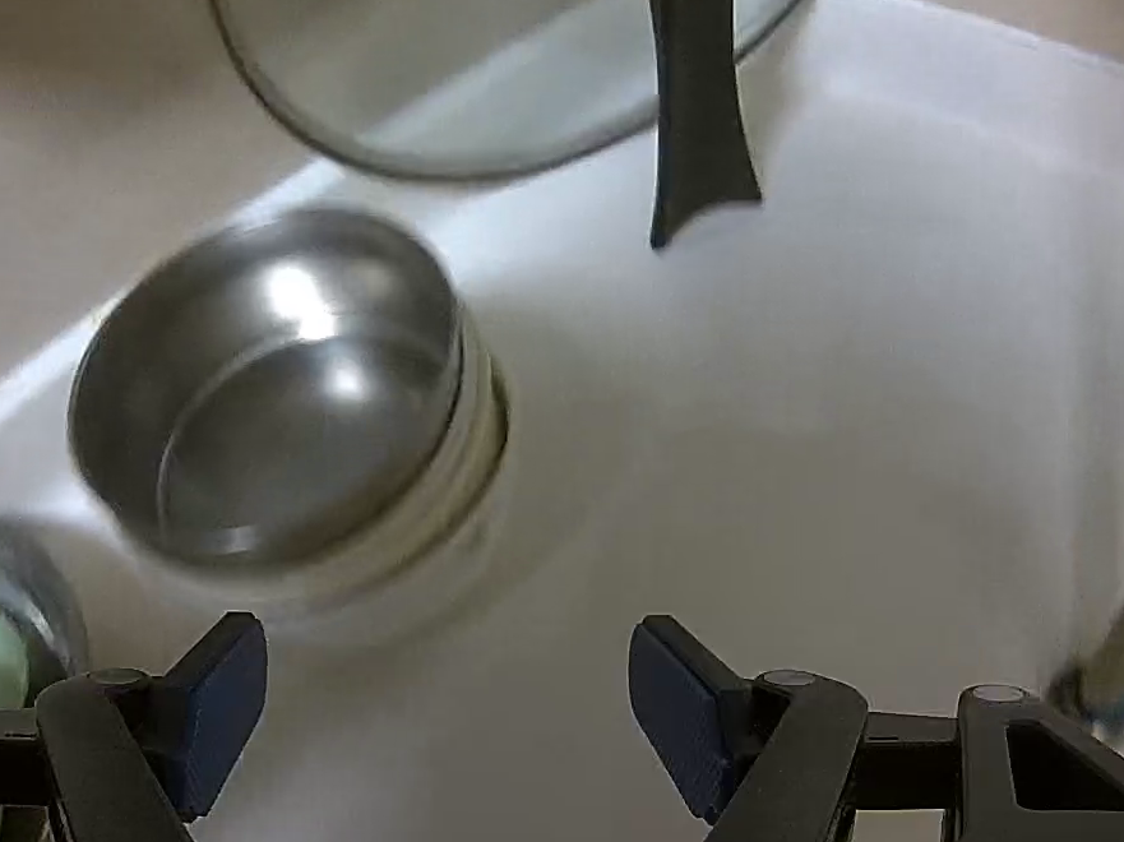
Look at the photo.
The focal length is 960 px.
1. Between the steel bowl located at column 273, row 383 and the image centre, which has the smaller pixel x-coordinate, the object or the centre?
the object
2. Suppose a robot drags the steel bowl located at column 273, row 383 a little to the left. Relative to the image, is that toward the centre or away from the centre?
away from the centre
